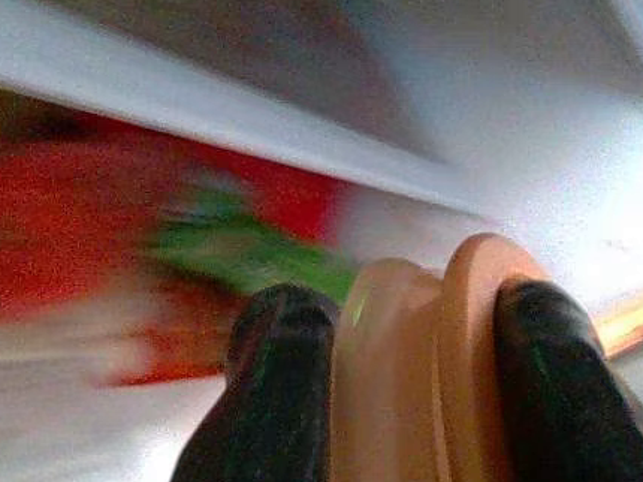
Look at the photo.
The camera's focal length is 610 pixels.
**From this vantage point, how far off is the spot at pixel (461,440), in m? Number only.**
0.066

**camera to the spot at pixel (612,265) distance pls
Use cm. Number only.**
43.2

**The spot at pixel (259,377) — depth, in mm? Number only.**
67

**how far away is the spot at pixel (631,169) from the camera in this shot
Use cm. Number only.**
42.5

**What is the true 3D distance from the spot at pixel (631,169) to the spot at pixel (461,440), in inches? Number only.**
16.6

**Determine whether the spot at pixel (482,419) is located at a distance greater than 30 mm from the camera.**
Yes.

